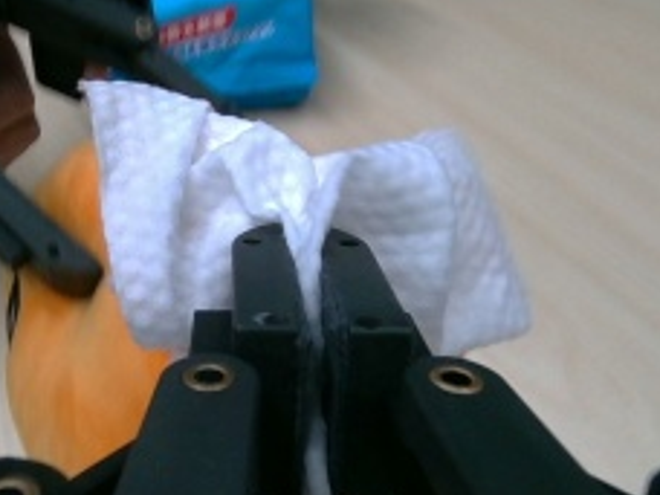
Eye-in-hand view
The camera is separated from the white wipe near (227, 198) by 11.6 centimetres.
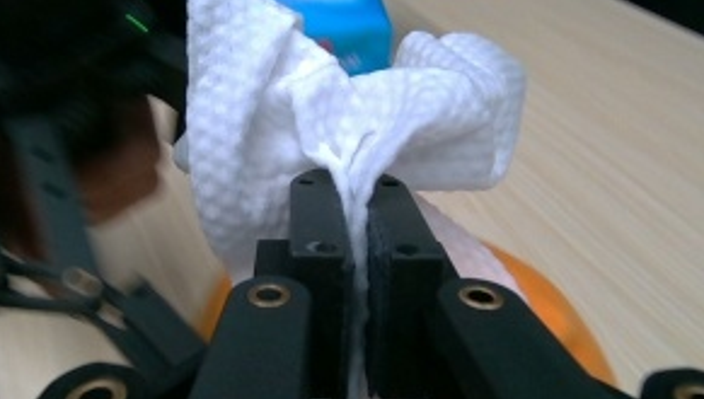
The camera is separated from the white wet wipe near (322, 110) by 9.9 centimetres.
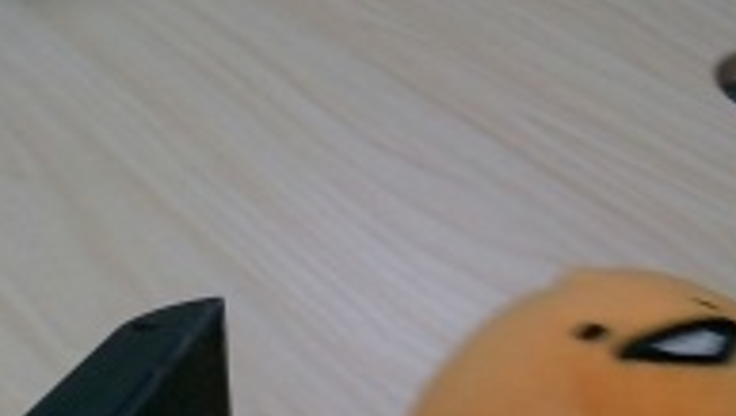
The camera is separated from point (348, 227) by 30.3 centimetres.
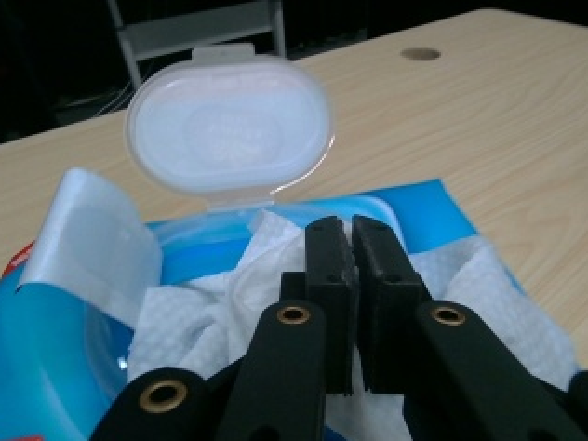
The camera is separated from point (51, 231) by 9.7 centimetres.
